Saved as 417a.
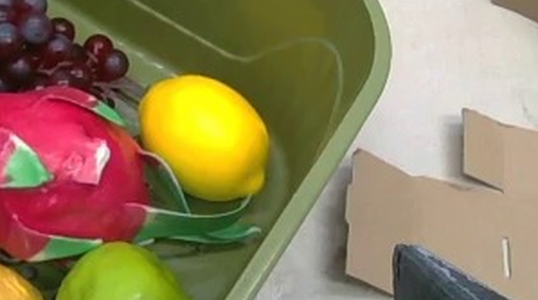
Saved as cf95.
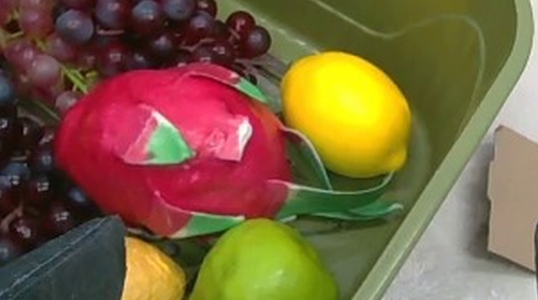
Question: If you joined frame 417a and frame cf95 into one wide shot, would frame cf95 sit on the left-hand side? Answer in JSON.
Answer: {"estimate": "yes"}

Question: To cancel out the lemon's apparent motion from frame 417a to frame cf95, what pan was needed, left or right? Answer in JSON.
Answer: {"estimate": "right"}

